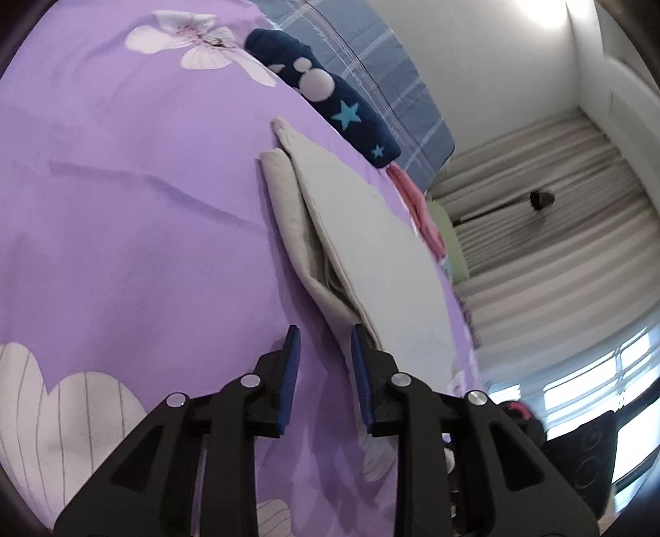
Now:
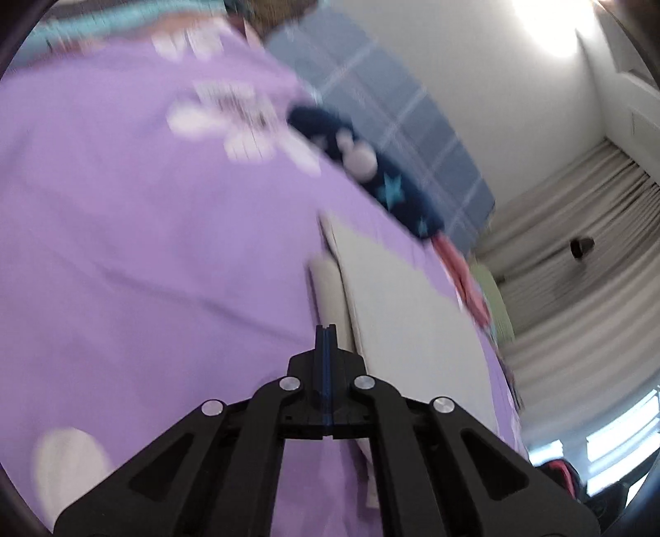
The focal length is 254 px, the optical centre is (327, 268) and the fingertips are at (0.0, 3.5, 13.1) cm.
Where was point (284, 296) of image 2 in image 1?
[233, 184]
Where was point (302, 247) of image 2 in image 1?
[253, 144]
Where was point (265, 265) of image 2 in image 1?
[213, 155]
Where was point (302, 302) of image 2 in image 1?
[253, 191]
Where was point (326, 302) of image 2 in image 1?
[280, 195]
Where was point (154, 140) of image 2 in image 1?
[110, 58]
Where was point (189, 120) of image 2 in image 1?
[147, 42]
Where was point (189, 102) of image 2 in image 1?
[149, 28]
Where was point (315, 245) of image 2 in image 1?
[268, 144]
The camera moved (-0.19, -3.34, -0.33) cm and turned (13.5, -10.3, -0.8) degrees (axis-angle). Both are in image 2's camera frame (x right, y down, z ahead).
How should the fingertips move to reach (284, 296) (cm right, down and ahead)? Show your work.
Match in image 1: (233, 184)
Lens distortion: too large to triangulate
Estimated depth ≈ 15.7 cm
Right of the camera = (x − centre x) × depth / focal length = (284 − 327) × 15.7 / 254 = -2.7 cm
Down from the camera = (y − centre y) × depth / focal length = (296 − 268) × 15.7 / 254 = 1.7 cm
Offset = (right, down, depth) − fingertips = (-2.7, 1.7, 15.7) − (0.0, 3.5, 13.1) = (-2.7, -1.8, 2.6) cm
Between the fingers? no
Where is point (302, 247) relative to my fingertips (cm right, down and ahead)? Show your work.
Match in image 1: (253, 144)
Lens distortion: too large to triangulate
Estimated depth ≈ 19.7 cm
Right of the camera = (x − centre x) × depth / focal length = (302 − 327) × 19.7 / 254 = -1.9 cm
Down from the camera = (y − centre y) × depth / focal length = (247 − 268) × 19.7 / 254 = -1.6 cm
Offset = (right, down, depth) − fingertips = (-1.9, -1.6, 19.7) − (0.0, 3.5, 13.1) = (-1.9, -5.1, 6.6) cm
Between the fingers? no
